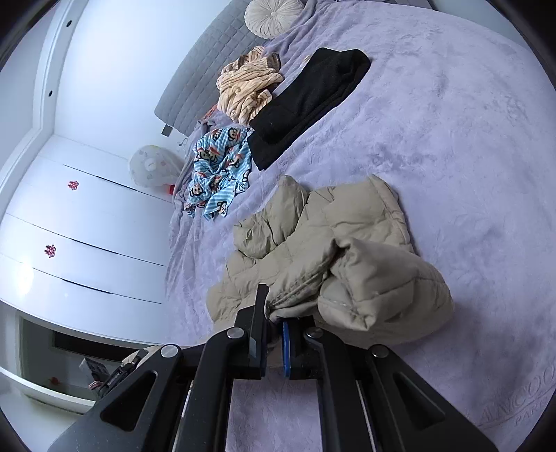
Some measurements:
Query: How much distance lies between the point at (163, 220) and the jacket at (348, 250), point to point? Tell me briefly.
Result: It comes to 238 cm.
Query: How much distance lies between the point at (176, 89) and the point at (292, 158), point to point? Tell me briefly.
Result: It comes to 144 cm.
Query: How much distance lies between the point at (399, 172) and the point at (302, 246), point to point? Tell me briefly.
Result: It comes to 22 cm.
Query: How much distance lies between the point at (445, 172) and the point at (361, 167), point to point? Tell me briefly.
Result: It comes to 17 cm.
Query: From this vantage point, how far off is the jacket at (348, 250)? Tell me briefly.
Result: 9 cm.
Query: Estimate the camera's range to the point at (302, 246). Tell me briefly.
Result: Roughly 39 cm from the viewpoint.
